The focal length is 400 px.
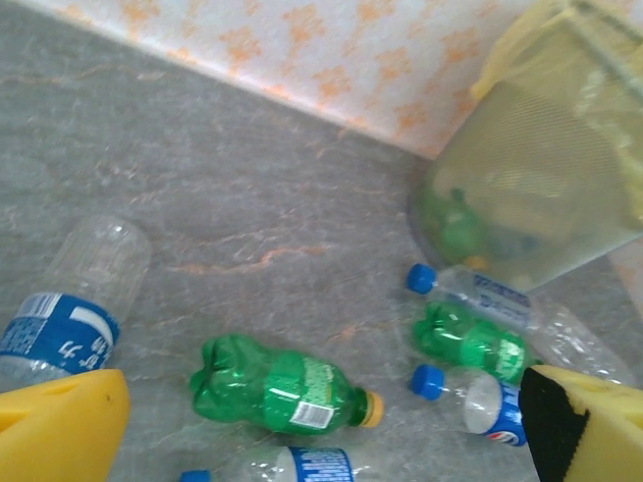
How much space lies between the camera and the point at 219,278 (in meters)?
0.382

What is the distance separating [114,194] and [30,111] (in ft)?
0.416

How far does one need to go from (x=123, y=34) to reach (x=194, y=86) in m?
0.122

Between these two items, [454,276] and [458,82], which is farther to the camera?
[458,82]

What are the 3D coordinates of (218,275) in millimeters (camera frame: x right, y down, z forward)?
(-99, 33, 383)

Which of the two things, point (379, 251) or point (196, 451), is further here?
point (379, 251)

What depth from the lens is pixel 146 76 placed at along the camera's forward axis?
1.631ft

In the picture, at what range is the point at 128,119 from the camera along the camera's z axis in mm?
445

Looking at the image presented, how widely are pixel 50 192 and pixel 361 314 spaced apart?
12.68 inches

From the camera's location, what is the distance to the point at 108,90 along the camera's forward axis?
0.458 metres

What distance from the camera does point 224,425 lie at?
12.28 inches

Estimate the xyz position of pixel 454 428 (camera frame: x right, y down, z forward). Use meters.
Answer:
(0.130, 0.183, 0.390)

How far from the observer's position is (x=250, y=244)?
0.419 m

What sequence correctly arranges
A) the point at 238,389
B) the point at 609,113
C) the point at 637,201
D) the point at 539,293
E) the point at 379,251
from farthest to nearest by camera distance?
1. the point at 539,293
2. the point at 379,251
3. the point at 637,201
4. the point at 609,113
5. the point at 238,389

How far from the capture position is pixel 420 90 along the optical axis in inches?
24.45

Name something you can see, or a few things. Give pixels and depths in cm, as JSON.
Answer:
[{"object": "green bottle", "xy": [281, 386], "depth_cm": 28.5}]

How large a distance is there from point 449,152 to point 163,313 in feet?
1.242

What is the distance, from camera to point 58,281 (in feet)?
0.873
